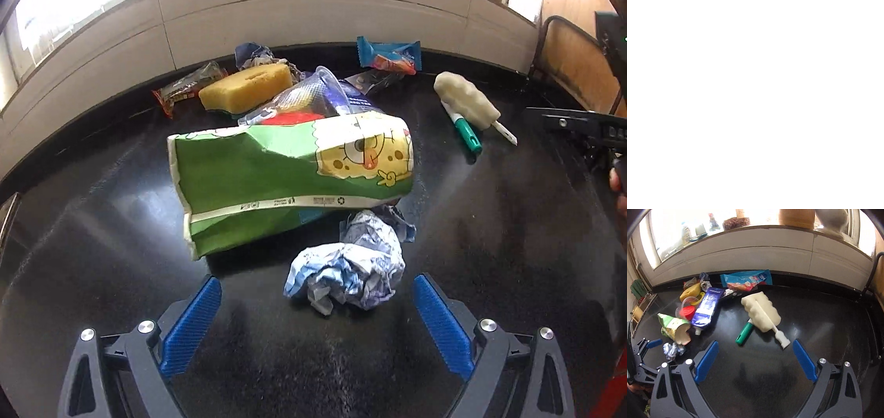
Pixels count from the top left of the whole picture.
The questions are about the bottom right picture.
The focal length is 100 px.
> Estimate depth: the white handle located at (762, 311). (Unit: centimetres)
That's 17.8 cm.
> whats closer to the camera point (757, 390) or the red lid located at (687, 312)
That's point (757, 390).
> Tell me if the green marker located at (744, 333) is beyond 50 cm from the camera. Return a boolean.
false
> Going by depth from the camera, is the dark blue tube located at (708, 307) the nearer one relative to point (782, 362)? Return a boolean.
false
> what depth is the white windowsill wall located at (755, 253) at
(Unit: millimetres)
About 236 mm.
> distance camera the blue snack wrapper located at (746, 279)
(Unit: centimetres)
24.6 cm or so.
